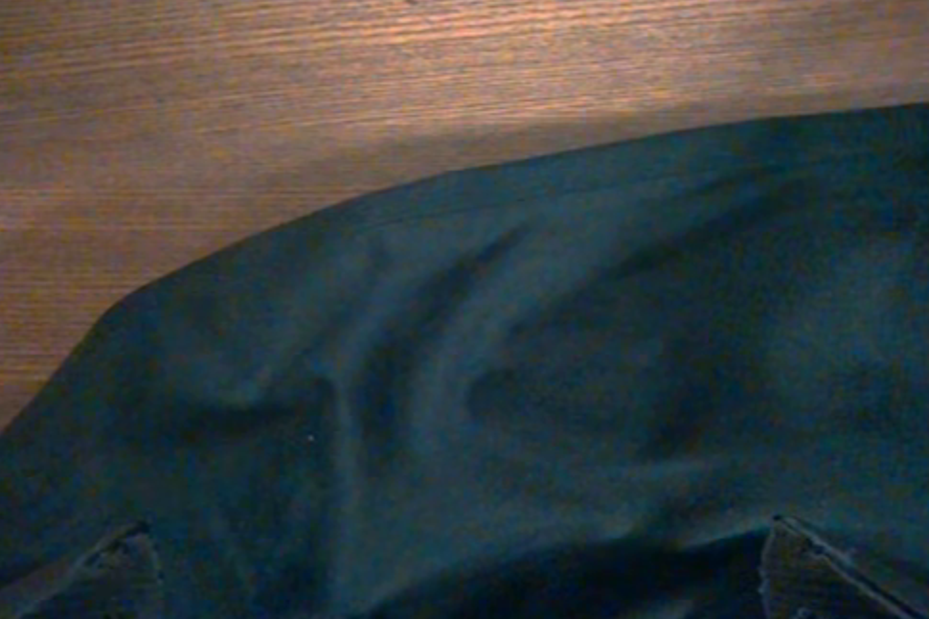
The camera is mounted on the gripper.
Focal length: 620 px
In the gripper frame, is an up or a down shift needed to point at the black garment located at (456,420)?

down

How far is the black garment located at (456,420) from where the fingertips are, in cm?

around 12.3 centimetres

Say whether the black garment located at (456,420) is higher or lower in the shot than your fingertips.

higher

